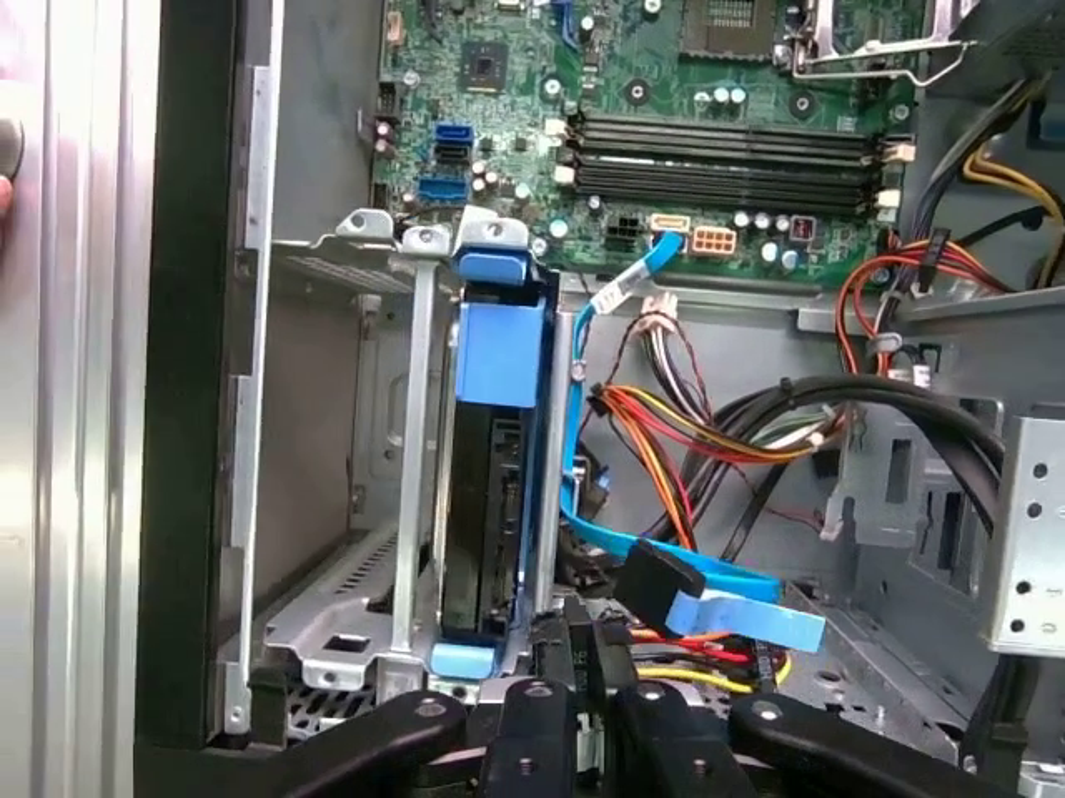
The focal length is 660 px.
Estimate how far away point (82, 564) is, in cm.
35.0
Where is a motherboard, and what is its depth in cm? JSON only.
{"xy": [611, 123], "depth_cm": 29.9}
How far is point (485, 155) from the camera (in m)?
0.307
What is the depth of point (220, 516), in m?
0.167
